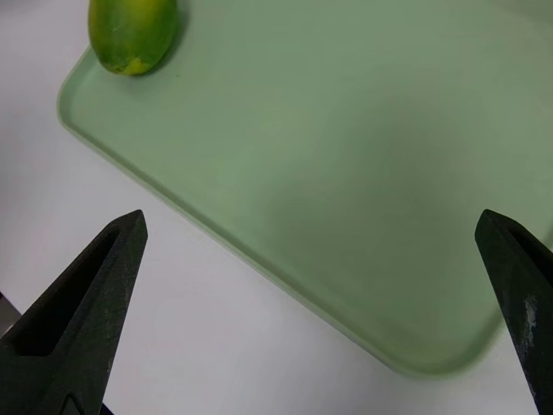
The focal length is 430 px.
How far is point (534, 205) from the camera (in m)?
0.243
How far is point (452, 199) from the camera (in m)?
0.258
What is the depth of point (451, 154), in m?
0.264
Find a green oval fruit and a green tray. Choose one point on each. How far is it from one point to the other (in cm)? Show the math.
Green oval fruit: pixel (131, 24), depth ≈ 30.2 cm
Green tray: pixel (338, 122), depth ≈ 29.2 cm
Gap in the image plane ≈ 16.1 cm
Depth gap = 30.2 − 29.2 = 1.0 cm
Distance = √(gap in the image plane² + depth gap²) = √(16.1² + 1.0²) = 16.1 cm
